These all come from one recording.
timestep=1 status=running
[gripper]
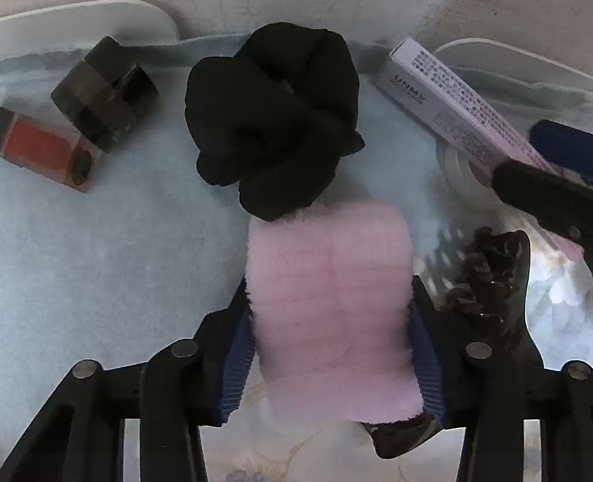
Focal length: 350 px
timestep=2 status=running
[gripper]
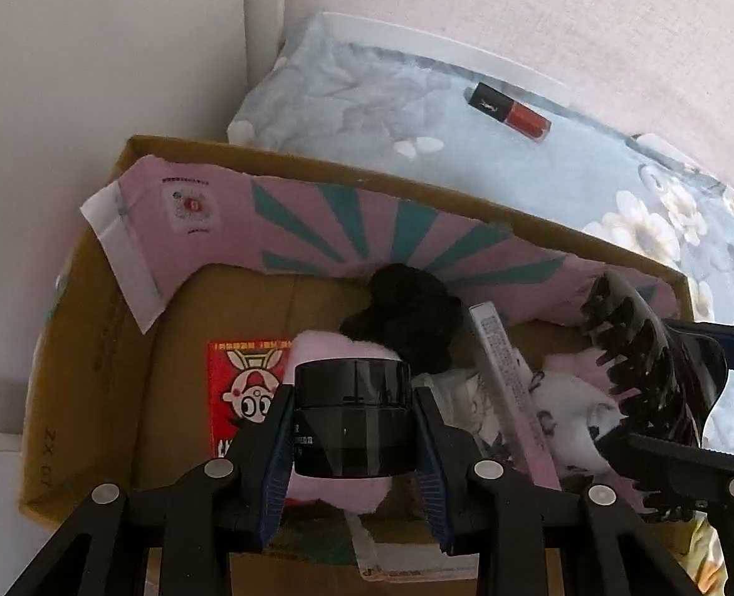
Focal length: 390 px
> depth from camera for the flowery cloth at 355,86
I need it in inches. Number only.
13.6
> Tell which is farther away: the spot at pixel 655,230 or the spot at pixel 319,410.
spot at pixel 655,230
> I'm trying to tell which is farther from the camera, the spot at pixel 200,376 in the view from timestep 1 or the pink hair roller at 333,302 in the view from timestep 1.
pink hair roller at 333,302 in the view from timestep 1
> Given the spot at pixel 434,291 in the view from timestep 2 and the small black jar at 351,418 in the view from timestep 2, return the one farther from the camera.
spot at pixel 434,291 in the view from timestep 2
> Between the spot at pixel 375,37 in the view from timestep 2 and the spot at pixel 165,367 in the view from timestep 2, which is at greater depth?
spot at pixel 375,37 in the view from timestep 2
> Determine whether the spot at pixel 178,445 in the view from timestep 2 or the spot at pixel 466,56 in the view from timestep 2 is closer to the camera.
spot at pixel 178,445 in the view from timestep 2
